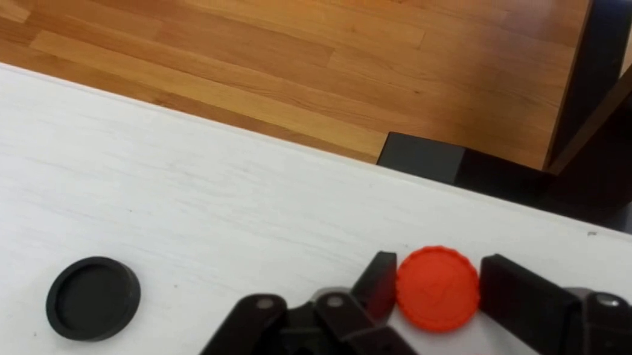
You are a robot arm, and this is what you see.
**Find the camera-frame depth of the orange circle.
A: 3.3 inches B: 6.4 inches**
B

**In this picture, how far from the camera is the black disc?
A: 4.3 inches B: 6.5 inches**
B

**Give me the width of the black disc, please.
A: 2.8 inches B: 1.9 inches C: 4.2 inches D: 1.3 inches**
D

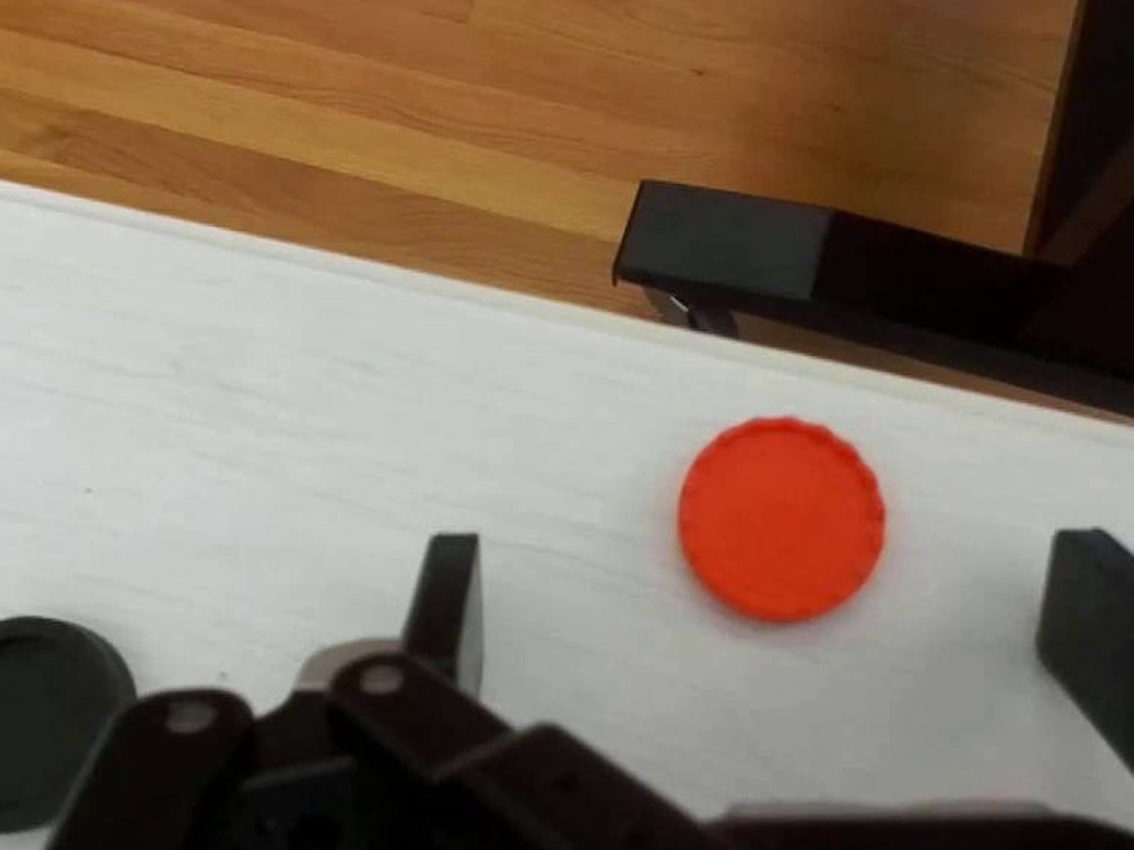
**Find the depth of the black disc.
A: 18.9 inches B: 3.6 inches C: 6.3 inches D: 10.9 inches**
C

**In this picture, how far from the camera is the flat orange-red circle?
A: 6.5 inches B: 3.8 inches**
A

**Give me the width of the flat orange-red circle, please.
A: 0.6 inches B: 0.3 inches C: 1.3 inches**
C

